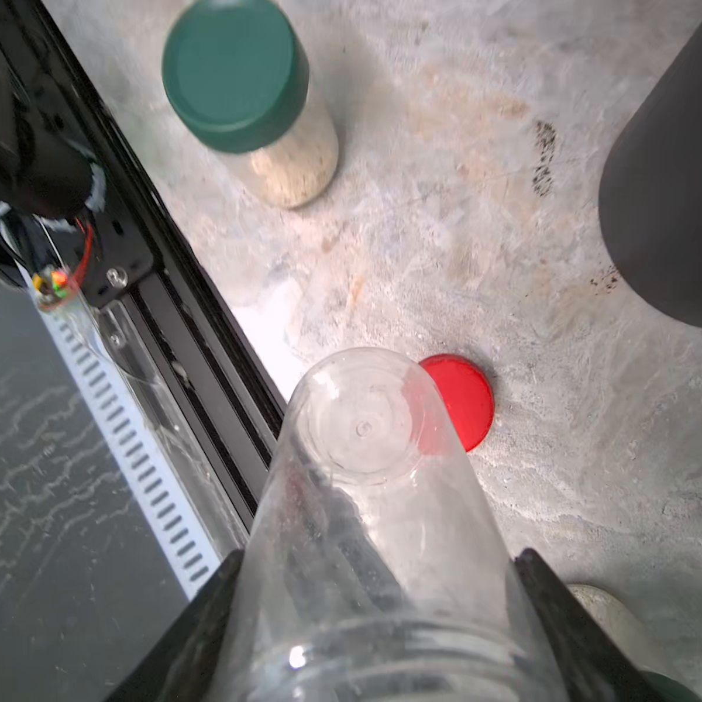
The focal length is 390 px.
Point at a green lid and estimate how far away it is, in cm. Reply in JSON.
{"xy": [236, 64], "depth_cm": 22.4}
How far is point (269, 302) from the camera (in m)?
0.333
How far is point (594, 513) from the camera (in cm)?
29.5
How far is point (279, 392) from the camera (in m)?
0.325
